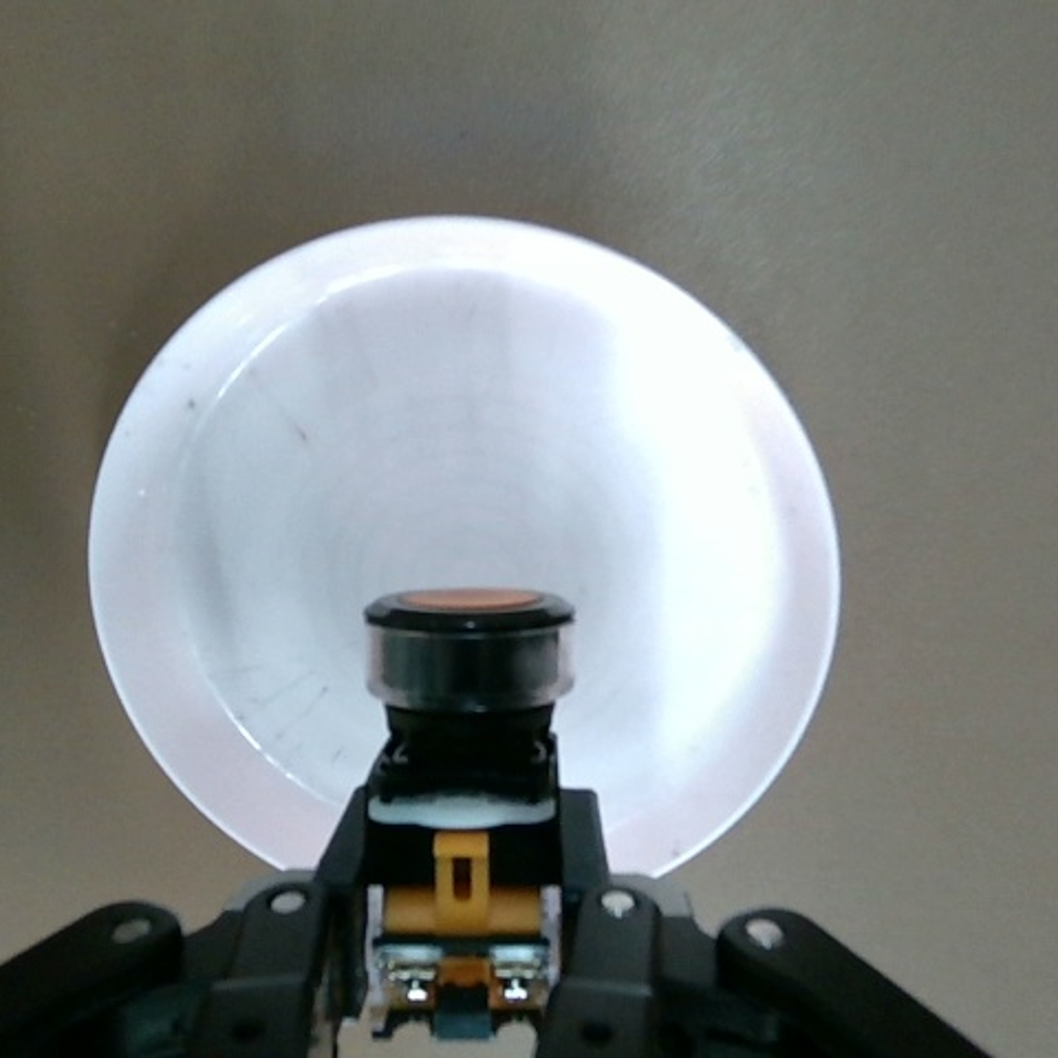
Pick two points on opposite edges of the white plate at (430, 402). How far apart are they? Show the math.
Actual size ≈ 18.2 cm
Edges: (91, 536), (836, 550)
Apparent size = √((836 - 91)² + (550 - 536)²) = 745 px
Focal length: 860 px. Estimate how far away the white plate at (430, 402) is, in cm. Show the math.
Distance = focal length × actual size / apparent size = 860 × 18.2 / 745 = 21.0 cm
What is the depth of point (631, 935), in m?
0.111
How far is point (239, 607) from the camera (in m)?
0.224
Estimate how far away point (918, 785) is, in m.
0.240
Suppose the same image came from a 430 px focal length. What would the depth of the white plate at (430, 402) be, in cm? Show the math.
Distance = focal length × actual size / apparent size = 430 × 18.2 / 745 = 10.5 cm
